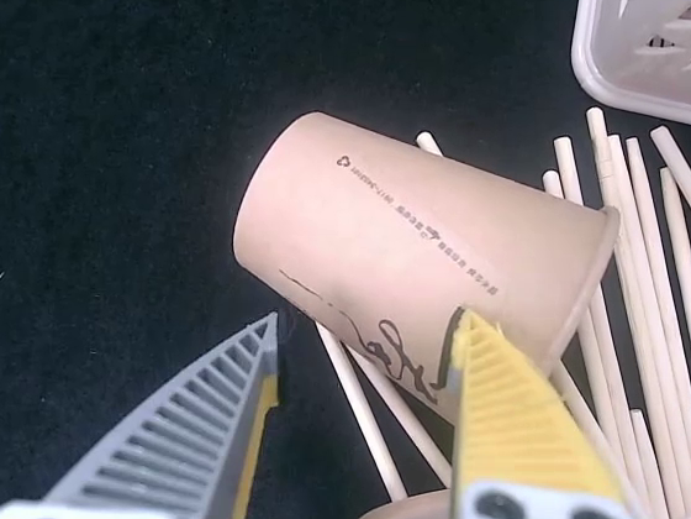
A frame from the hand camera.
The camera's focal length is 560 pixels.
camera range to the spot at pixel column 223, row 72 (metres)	0.195
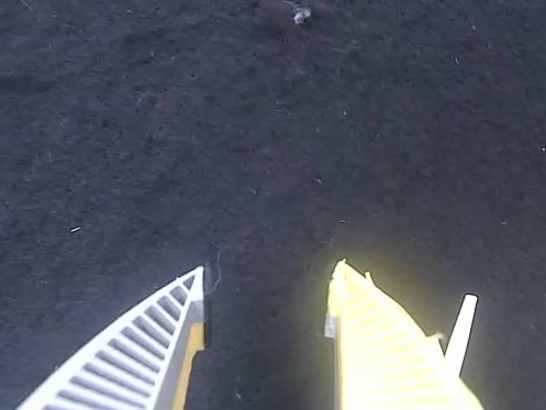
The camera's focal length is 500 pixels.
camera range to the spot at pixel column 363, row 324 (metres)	0.109
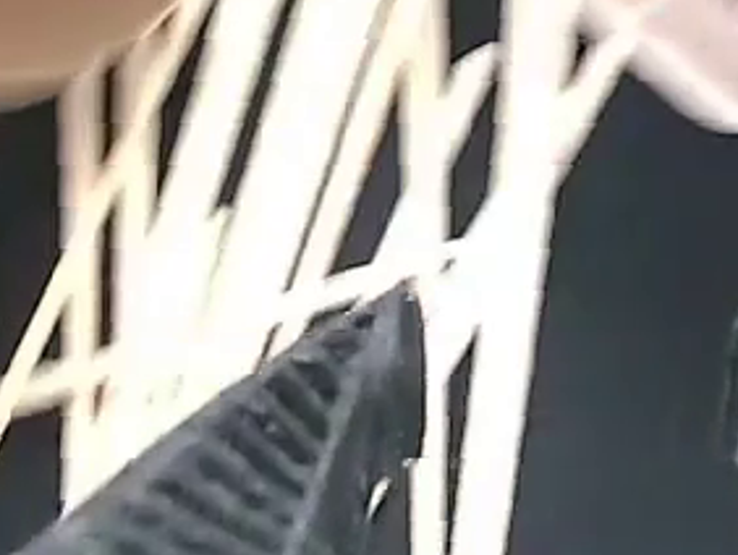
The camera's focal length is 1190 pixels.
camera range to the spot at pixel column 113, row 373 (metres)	0.308
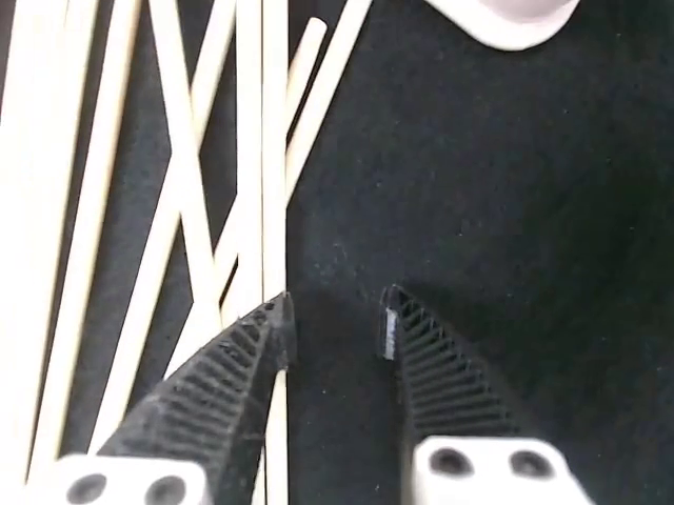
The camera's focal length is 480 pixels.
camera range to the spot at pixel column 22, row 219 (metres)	0.121
